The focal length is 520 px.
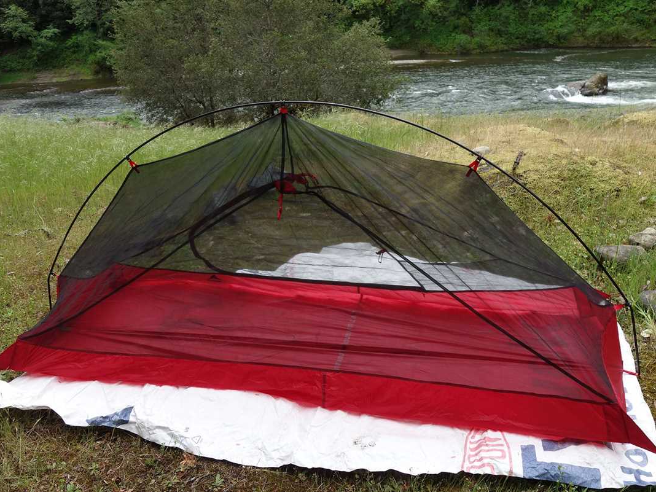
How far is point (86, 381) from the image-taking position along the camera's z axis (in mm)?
2747

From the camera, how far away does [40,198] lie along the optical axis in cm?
557

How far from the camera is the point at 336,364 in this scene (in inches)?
104

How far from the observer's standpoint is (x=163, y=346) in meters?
2.83

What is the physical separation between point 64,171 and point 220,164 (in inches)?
172

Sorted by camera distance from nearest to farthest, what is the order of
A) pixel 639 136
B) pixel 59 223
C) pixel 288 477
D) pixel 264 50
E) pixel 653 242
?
pixel 288 477 → pixel 653 242 → pixel 59 223 → pixel 639 136 → pixel 264 50

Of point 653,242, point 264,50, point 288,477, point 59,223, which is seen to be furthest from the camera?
point 264,50

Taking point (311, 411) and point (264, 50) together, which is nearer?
point (311, 411)

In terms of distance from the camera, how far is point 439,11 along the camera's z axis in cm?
3092

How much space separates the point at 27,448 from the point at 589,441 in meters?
2.49

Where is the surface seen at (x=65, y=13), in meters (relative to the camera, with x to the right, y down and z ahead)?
(-16.58, -14.66, 33.28)

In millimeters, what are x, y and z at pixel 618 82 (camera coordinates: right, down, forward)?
(10143, -5709, 18272)

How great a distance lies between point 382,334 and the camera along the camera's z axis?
278cm

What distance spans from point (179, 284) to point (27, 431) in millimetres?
1080

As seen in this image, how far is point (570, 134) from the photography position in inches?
287

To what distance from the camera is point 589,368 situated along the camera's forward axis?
2.37 metres

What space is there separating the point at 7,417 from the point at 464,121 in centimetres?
881

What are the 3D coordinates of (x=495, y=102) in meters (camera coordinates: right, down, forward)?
(5.22, -4.46, 16.26)

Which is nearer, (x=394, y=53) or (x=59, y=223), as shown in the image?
(x=59, y=223)

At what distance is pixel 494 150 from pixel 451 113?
9.33 meters

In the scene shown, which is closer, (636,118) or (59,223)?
(59,223)

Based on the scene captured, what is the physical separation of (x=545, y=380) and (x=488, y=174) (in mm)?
3099

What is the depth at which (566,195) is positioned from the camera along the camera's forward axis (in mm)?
4855
